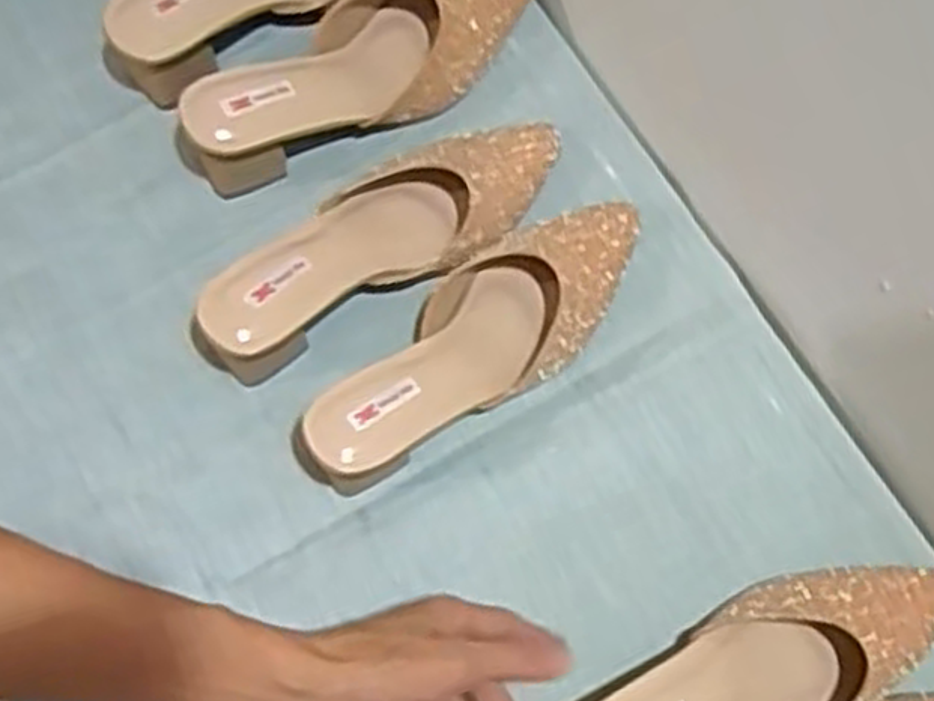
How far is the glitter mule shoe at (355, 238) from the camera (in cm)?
68.1
